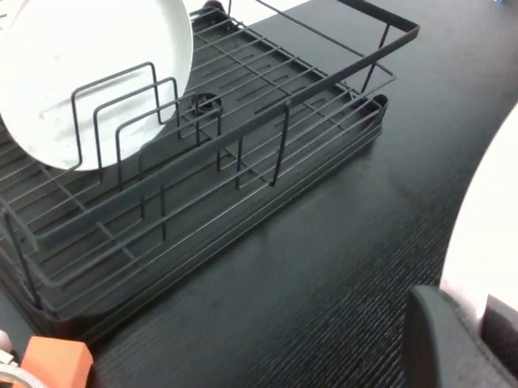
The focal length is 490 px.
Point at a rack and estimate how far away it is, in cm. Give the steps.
Position in the image: (95, 242)
Edge pixels: (145, 63), (257, 222)
Span in pixels = √((257 − 145)² + (222 − 63)²) = 194 px
Real span ≈ 18.0 cm
Depth = focal length × real span / span in pixels = 490 × 18.0 / 194 = 45.5 cm
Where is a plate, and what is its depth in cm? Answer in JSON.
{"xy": [61, 44], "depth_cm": 38.3}
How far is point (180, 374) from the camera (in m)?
0.36
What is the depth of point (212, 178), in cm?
50.1
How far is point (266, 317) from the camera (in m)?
0.40
